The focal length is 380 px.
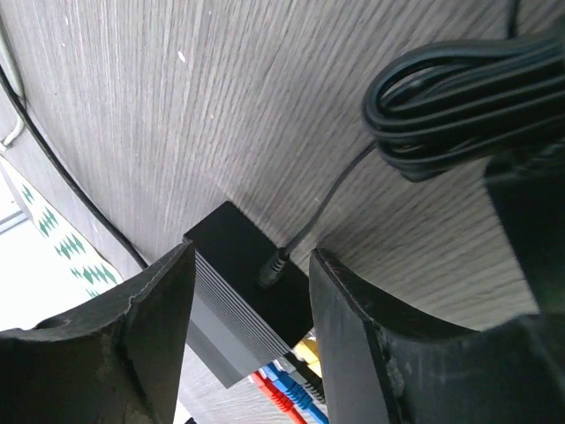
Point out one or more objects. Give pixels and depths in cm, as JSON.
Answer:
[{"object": "power lead", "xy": [274, 268], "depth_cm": 14.9}]

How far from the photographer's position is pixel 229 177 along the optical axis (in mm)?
164

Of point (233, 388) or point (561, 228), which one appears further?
point (233, 388)

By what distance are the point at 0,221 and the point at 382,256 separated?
3.070 feet

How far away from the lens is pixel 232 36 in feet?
0.389

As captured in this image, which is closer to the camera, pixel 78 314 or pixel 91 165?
pixel 78 314

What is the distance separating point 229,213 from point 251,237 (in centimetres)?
1.5

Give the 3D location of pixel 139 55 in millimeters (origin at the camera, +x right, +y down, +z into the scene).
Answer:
(-61, -67, 158)

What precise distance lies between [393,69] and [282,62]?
5.1 centimetres

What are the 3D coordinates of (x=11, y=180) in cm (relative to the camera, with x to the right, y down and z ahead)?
(-47.9, -5.6, 63.9)

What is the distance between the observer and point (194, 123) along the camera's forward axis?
0.159 metres

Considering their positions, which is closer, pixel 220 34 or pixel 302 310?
pixel 220 34

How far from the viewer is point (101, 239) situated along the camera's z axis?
0.401 m

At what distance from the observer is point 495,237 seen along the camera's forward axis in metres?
0.099

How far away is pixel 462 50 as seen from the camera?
0.198 feet

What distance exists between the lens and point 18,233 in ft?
2.682

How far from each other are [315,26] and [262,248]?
9.5 cm

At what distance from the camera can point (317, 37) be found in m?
0.100
